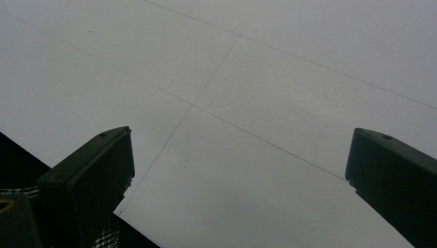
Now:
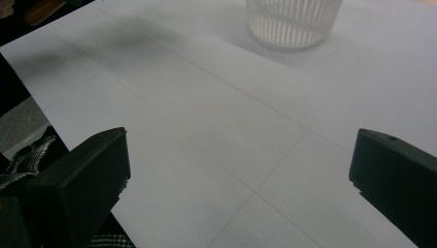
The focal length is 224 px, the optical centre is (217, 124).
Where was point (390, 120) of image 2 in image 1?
[315, 15]
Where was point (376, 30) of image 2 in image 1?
out of view
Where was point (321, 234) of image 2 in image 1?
[258, 129]
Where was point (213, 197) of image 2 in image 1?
[149, 119]
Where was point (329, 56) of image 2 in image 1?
out of view
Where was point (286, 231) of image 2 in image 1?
[225, 134]
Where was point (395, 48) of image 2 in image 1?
out of view
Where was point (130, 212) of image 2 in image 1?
[59, 154]
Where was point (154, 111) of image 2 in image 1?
[66, 45]
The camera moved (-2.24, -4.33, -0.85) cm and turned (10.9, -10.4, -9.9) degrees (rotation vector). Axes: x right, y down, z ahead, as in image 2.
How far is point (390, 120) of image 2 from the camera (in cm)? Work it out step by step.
Match in image 1: (315, 15)
Lens distortion: small
With the camera's turn undone = (315, 15) rotated by (-10.9, 10.4, 9.9) degrees = (374, 77)
Parallax in y = 77 - 120 = -43 px
Pixels from centre = 77 - 124 = -47 px
Depth = (focal length · move down - pixels from centre · move ahead) / parallax = (224 · (-4.33) - (-47) · (-0.85)) / (-43) = (-969.92 - 39.95) / (-43) = -1009.87 / (-43) = 23.5 cm
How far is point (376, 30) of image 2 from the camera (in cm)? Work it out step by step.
Match in image 1: out of view, so can't triangulate
Depth by eye ≈ 32.4 cm
